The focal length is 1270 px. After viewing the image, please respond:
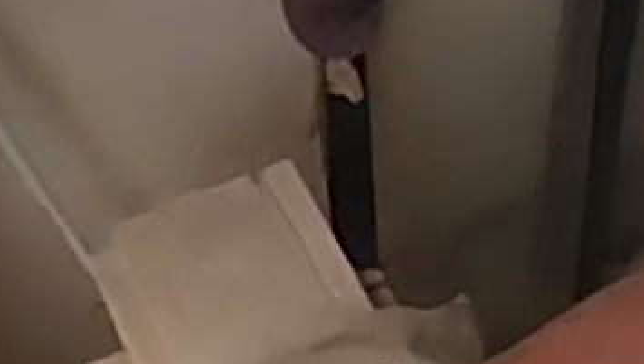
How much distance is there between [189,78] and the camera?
5.727 ft

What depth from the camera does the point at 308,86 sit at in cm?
181.2

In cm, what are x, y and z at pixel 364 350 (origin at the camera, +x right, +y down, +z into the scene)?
(4.6, 18.0, 135.7)

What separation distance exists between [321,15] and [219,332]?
514mm

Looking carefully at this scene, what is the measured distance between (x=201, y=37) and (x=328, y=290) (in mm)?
429

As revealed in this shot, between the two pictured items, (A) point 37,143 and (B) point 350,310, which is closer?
(B) point 350,310

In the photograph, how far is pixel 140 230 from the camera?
143.0 centimetres

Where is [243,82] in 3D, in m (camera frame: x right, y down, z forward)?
(-0.109, -0.138, 1.775)

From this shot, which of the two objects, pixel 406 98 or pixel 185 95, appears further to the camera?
pixel 406 98

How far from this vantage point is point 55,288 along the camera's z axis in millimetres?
2029

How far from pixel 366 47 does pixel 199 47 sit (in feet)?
0.81

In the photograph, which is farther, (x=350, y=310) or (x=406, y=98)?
(x=406, y=98)

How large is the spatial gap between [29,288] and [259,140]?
1.548ft

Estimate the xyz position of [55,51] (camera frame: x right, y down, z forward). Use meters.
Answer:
(-0.343, -0.167, 1.647)

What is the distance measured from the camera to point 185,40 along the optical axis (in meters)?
1.70

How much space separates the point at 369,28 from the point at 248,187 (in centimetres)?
38.1

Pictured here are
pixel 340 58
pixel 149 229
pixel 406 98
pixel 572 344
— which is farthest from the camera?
pixel 406 98

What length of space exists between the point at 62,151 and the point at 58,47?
160mm

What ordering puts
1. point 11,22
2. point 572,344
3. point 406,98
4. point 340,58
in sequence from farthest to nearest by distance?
point 406,98 → point 340,58 → point 11,22 → point 572,344

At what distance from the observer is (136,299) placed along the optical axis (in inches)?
55.21

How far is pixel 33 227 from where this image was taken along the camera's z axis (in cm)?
193.8

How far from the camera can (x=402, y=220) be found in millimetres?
2191

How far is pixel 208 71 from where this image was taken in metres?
1.74
